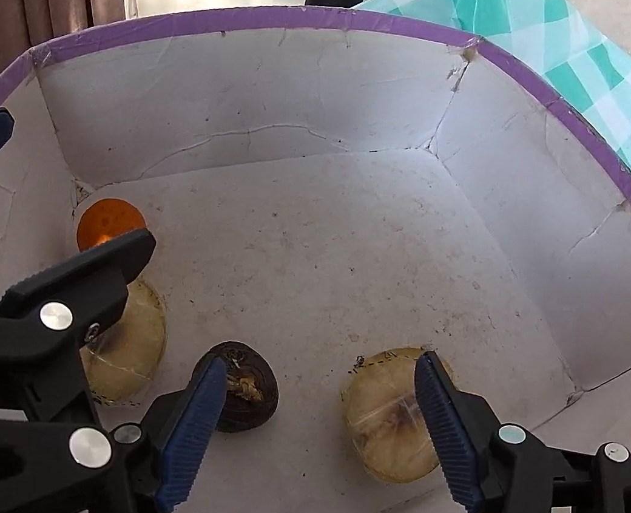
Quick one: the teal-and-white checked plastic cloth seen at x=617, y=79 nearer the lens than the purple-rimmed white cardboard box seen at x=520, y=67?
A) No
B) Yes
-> A
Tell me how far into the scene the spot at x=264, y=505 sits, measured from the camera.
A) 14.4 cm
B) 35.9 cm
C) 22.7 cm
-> A
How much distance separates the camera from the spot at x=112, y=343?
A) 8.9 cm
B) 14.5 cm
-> B
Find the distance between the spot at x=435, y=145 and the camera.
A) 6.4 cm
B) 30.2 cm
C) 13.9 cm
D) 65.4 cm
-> B
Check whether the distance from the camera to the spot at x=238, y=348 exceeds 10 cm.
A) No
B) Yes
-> B
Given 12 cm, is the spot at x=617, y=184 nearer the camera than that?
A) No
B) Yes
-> A
